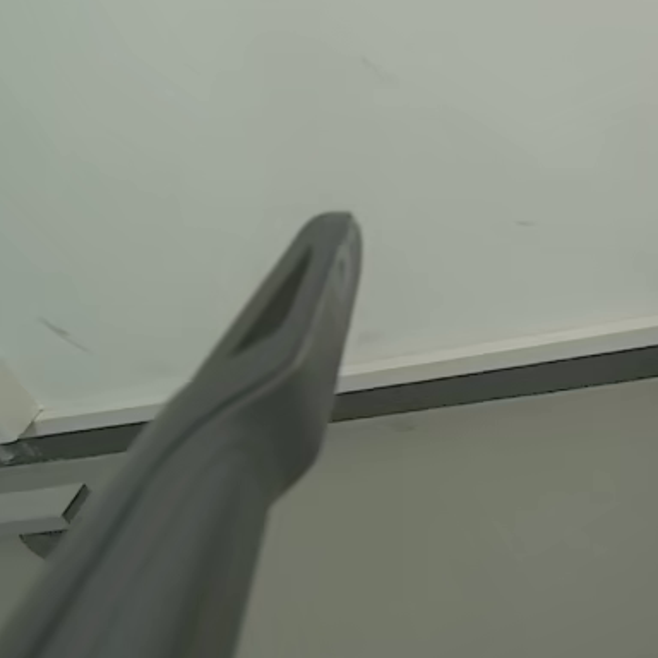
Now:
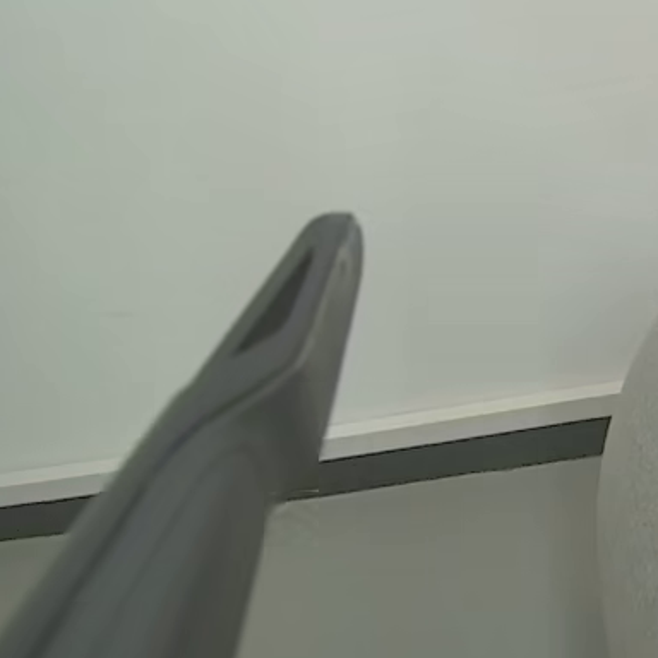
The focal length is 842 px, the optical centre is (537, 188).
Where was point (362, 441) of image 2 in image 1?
out of view
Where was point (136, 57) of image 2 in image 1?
out of view
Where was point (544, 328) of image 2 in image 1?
out of view
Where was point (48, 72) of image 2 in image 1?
[464, 20]
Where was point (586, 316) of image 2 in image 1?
out of view
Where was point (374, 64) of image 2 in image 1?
out of view
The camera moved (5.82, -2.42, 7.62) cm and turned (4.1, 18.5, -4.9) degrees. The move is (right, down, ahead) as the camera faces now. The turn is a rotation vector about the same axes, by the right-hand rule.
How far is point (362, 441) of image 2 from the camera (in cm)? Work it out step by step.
Match in image 1: out of view, so can't triangulate
Estimated depth ~ 67.7 cm
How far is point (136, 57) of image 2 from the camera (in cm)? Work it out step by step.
Match in image 1: out of view, so can't triangulate
Estimated depth ~ 53.1 cm
